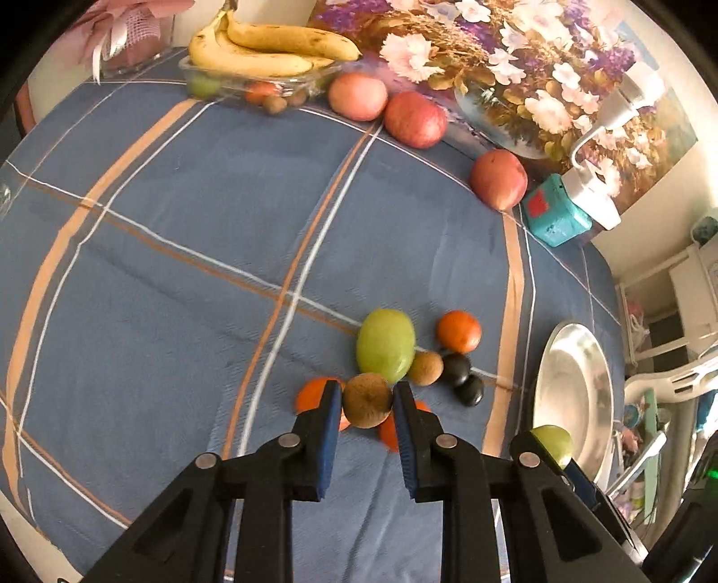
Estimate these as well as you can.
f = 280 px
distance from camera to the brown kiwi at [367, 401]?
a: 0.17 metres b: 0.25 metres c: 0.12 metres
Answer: c
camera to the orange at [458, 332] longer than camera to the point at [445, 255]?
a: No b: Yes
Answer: a
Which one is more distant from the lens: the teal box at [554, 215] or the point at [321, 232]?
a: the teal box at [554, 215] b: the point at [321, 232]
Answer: a
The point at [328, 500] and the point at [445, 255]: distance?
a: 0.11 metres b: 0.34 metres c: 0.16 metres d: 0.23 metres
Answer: d
